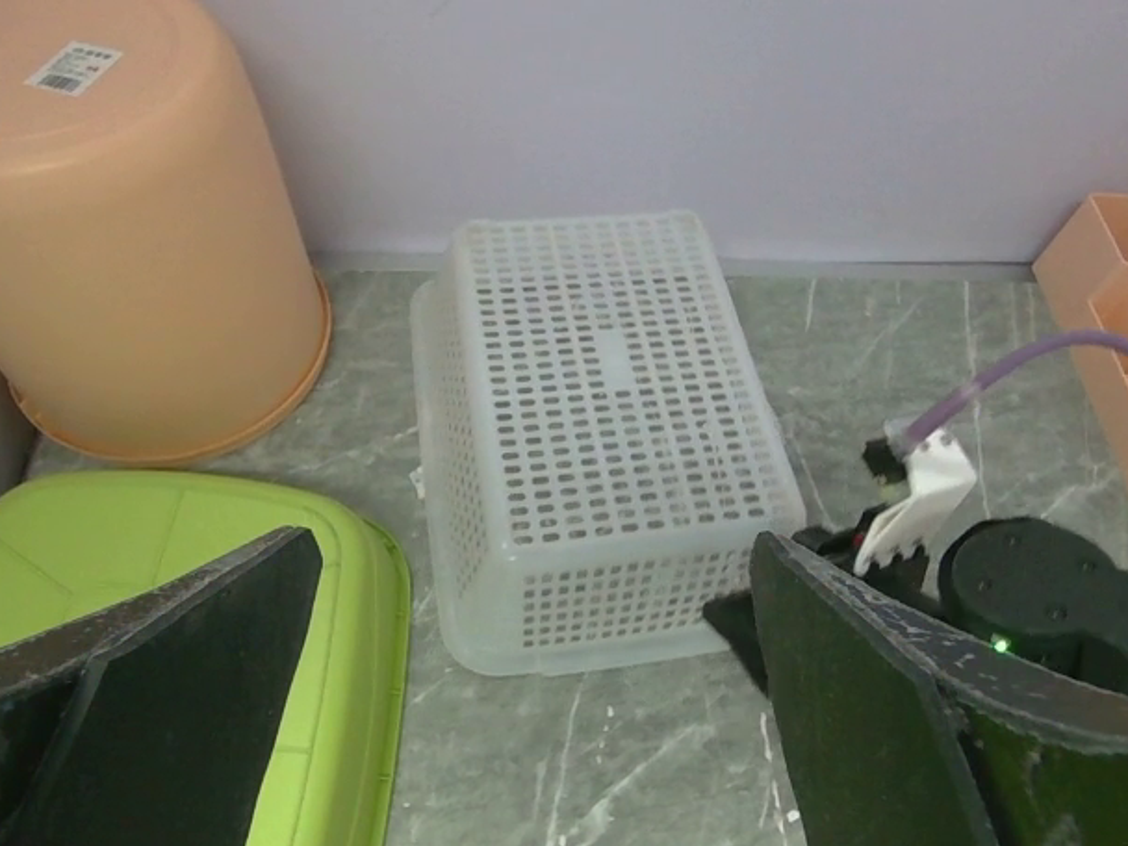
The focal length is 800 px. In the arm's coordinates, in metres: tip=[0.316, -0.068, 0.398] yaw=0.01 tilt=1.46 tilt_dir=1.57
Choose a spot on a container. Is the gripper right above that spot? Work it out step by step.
Container: pixel (49, 128)
Going straight down, the gripper lands at: (499, 834)
Offset right in the image ≈ -0.249 m
Offset up in the image ≈ 0.287 m
Image right, in the arm's axes = (cos(yaw), sin(yaw)) = (cos(0.01), sin(0.01)) = (1.000, 0.010)
Image up, in the arm's axes = (-sin(yaw), cos(yaw)) = (-0.010, 1.000)
Move = offset right × image right + offset up × image up = -0.249 × (1.000, 0.010) + 0.287 × (-0.010, 1.000) = (-0.252, 0.285) m
Goal = tip + move = (0.316, -0.068) + (-0.252, 0.285) = (0.064, 0.217) m
Distance to move = √((-0.252)² + 0.285²) = 0.380 m
Lined up (within 0.02 m)? 0.380 ≥ 0.02, so no
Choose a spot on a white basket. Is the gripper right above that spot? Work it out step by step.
White basket: pixel (655, 514)
Going straight down, the gripper lands at: (499, 834)
Offset right in the image ≈ 0.081 m
Offset up in the image ≈ 0.156 m
Image right, in the arm's axes = (cos(yaw), sin(yaw)) = (cos(0.01), sin(0.01)) = (1.000, 0.010)
Image up, in the arm's axes = (-sin(yaw), cos(yaw)) = (-0.010, 1.000)
Move = offset right × image right + offset up × image up = 0.081 × (1.000, 0.010) + 0.156 × (-0.010, 1.000) = (0.079, 0.157) m
Goal = tip + move = (0.316, -0.068) + (0.079, 0.157) = (0.395, 0.089) m
Distance to move = √(0.079² + 0.157²) = 0.176 m
Lined up (within 0.02 m)? 0.176 ≥ 0.02, so no
